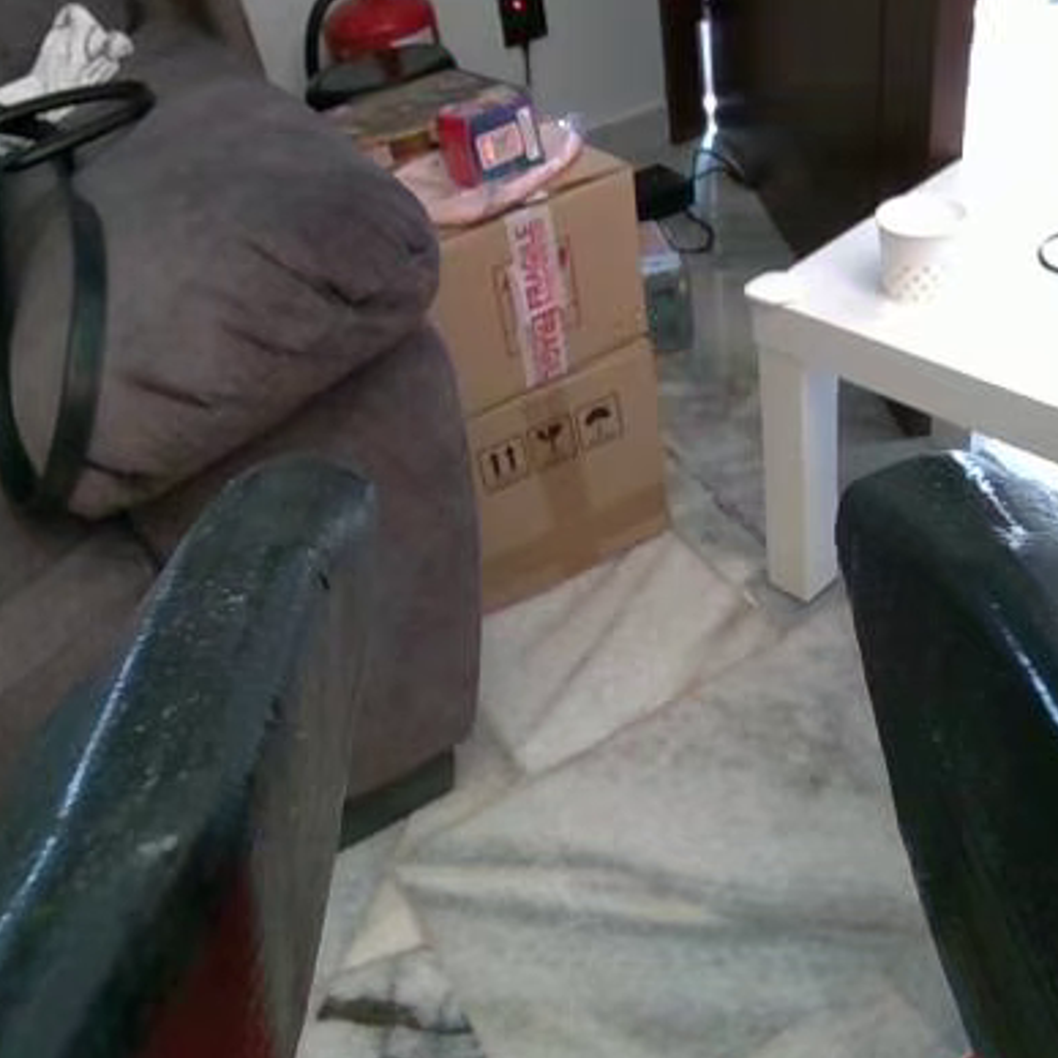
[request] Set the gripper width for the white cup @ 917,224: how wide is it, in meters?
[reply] Around 0.056 m, I'd say.
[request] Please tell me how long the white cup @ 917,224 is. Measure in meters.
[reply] Approximately 0.083 m.
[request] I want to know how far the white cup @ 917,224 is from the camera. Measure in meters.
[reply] I'd say 0.843 m.
